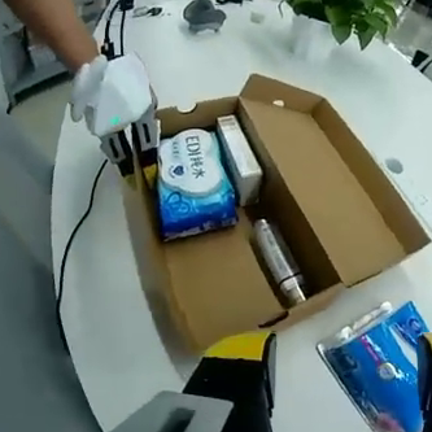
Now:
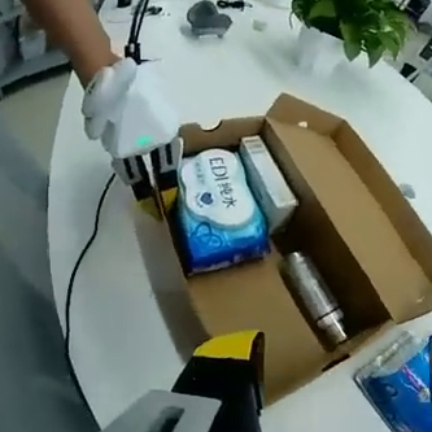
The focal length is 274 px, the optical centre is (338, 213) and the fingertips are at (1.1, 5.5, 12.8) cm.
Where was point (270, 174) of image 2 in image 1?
[239, 148]
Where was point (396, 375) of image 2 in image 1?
[353, 344]
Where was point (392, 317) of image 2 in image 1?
[342, 279]
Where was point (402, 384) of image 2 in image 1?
[361, 355]
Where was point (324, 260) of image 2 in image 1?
[289, 227]
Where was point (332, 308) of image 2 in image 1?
[294, 272]
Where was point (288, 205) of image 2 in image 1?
[252, 174]
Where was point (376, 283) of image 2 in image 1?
[326, 245]
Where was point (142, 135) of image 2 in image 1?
[114, 115]
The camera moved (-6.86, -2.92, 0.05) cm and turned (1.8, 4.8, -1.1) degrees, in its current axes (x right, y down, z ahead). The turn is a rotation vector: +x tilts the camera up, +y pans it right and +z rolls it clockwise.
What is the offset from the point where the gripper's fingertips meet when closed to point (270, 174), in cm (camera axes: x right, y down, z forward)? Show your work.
Match in image 1: (239, 148)
Lens distortion: too large to triangulate
Depth by eye: about 31.0 cm
Right of the camera: about -7.9 cm
Down from the camera: about -4.6 cm
Offset = (right, down, depth) - fingertips = (-7.9, -4.6, 31.0) - (1.1, 5.5, 12.8) = (-9.0, -10.1, 18.2) cm
Between the fingers? no
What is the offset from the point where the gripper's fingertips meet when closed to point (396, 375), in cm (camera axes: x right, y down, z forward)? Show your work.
Match in image 1: (353, 344)
Lens distortion: too large to triangulate
Depth by eye: about 24.4 cm
Right of the camera: about 6.0 cm
Down from the camera: about 16.8 cm
Offset = (right, down, depth) - fingertips = (6.0, 16.8, 24.4) - (1.1, 5.5, 12.8) = (4.9, 11.3, 11.6) cm
Between the fingers? no
